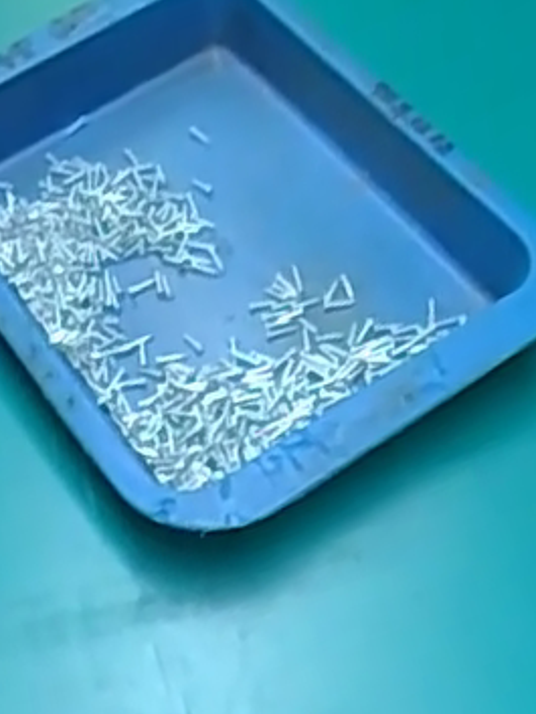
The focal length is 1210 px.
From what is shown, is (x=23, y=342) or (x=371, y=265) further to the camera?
(x=371, y=265)

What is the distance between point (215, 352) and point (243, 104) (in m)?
0.086

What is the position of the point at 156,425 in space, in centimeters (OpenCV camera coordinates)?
(-2.7, 1.7, 29.0)

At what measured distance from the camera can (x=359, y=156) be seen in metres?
0.333

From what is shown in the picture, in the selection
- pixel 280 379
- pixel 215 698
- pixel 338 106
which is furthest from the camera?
pixel 338 106

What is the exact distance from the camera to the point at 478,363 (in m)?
0.277

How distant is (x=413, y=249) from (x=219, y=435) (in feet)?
0.233

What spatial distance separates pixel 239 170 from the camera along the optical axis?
13.30 inches

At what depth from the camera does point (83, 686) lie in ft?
0.858

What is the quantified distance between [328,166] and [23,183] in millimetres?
85

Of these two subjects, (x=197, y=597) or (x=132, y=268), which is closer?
(x=197, y=597)

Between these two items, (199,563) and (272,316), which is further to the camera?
(272,316)

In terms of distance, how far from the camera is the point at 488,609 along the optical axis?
0.272 meters

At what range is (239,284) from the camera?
31.5 centimetres

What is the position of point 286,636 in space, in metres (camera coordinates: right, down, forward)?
(0.004, 0.062, 0.269)

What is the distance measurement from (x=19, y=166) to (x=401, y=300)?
0.114 meters

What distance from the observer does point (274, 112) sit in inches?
13.70

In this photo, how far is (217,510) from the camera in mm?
257

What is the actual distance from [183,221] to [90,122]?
0.049 metres

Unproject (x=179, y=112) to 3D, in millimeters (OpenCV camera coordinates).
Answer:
(-26, -71, 350)

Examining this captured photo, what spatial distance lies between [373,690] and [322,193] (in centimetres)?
13.3

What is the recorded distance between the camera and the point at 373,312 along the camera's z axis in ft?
1.009

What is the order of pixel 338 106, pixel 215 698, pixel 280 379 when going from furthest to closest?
1. pixel 338 106
2. pixel 280 379
3. pixel 215 698
